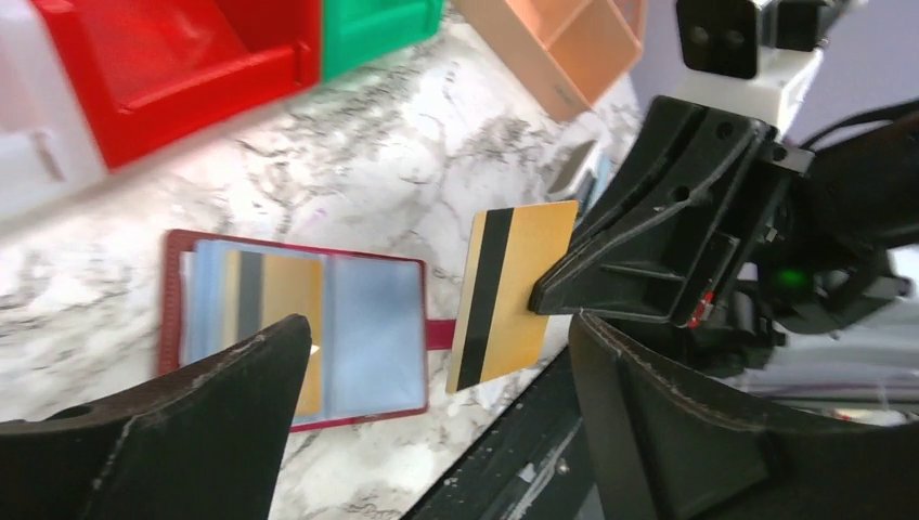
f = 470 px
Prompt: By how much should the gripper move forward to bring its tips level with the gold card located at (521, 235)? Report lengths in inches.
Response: 1.8

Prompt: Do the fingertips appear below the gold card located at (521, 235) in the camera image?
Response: yes

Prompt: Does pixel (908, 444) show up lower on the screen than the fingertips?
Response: yes

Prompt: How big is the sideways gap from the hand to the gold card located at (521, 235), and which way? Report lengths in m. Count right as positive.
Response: +0.030

